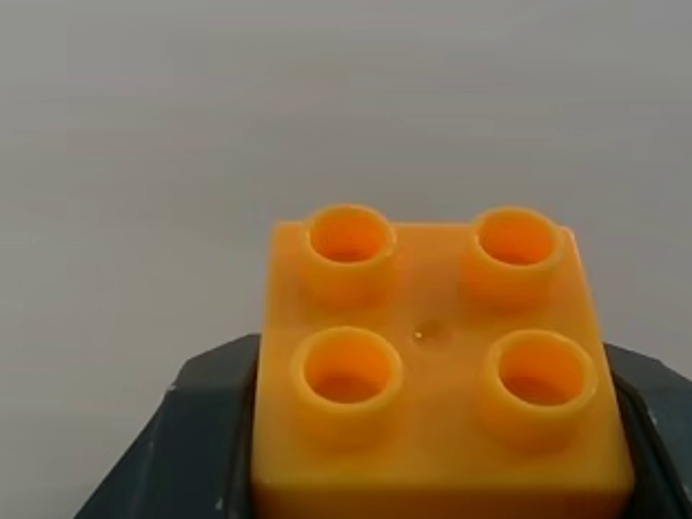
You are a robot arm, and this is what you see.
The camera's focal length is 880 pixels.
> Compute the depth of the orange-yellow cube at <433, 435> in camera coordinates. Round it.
3 inches.
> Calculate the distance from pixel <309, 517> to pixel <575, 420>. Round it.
1 inch.
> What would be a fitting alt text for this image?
An orange building brick held between dark gripper fingers above a plain pale grey surface.
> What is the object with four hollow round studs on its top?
It is an orange-yellow plastic toy building block.
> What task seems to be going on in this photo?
Gripping a toy block
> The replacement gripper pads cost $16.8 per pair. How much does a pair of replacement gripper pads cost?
A pair of replacement gripper pads costs $16.8.
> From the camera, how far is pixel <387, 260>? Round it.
3 inches.
